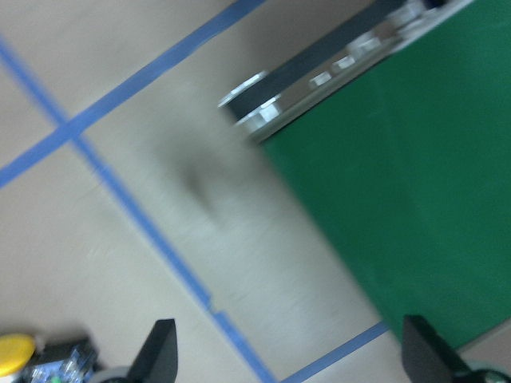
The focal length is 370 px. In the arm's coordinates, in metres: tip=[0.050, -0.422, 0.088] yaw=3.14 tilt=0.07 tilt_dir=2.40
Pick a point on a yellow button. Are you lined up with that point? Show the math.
Yellow button: pixel (17, 346)
Going straight down, the gripper lands at: (269, 253)
Offset right in the picture ≈ -0.170 m
Offset up in the picture ≈ -0.053 m
Picture right, in the arm's axes = (cos(yaw), sin(yaw)) = (cos(3.14), sin(3.14)) = (-1.000, 0.002)
Picture up, in the arm's axes = (-sin(yaw), cos(yaw)) = (-0.002, -1.000)
Move = offset right · picture right + offset up · picture up = -0.170 · (-1.000, 0.002) + (-0.053) · (-0.002, -1.000) = (0.170, 0.053) m
Goal = tip + move = (0.050, -0.422) + (0.170, 0.053) = (0.220, -0.369) m
Length of the move = √(0.170² + 0.053²) = 0.178 m
Lined up (within 0.02 m)? 0.178 ≥ 0.02, so no
